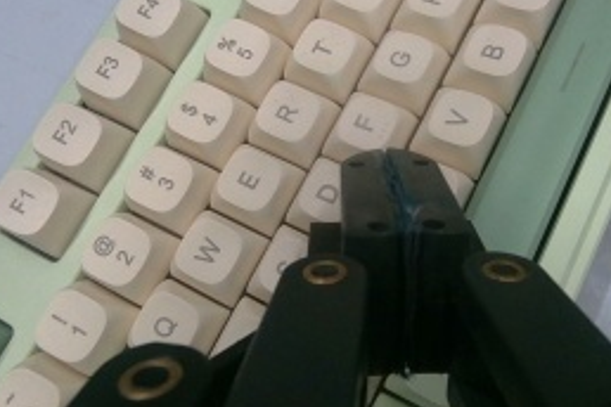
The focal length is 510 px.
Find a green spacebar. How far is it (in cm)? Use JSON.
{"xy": [529, 169], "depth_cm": 11.2}
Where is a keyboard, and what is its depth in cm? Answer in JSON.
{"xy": [285, 55], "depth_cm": 12.9}
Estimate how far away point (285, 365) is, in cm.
6.0
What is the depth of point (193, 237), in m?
0.12
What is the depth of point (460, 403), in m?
0.08
